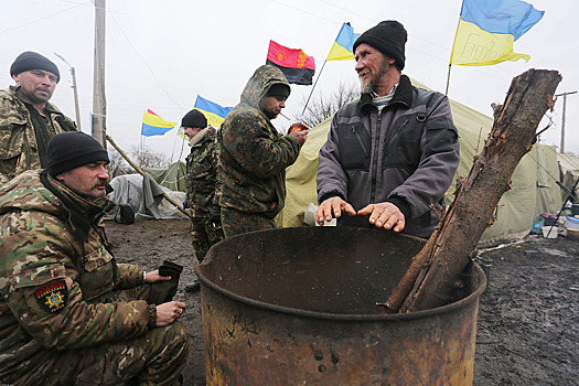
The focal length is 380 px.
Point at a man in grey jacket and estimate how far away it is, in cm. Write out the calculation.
Position in the image: (388, 146)
Edges: (384, 227), (393, 22)
Size in pixels = sqrt((393 - 384)**2 + (227 - 22)**2) = 205 px
Actual size ~ 79.5 cm
Distance from the camera = focal length * actual size / size in pixels = 380 * 79.5 / 205 = 147.4 cm
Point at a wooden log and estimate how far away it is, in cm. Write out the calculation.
Position in the image: (478, 195)
Edges: (411, 310), (548, 72)
Size in pixels = sqrt((548 - 411)**2 + (310 - 72)**2) = 275 px
Actual size ~ 70.7 cm
Distance from the camera = focal length * actual size / size in pixels = 380 * 70.7 / 275 = 97.7 cm
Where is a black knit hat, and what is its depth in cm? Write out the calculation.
Position in the image: (73, 151)
Edges: (46, 157), (102, 147)
Size in pixels = sqrt((102 - 46)**2 + (157 - 147)**2) = 57 px
Actual size ~ 19.7 cm
Distance from the camera = focal length * actual size / size in pixels = 380 * 19.7 / 57 = 131.3 cm
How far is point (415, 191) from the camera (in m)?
1.24
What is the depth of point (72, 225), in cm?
127.1
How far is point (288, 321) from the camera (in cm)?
78.1
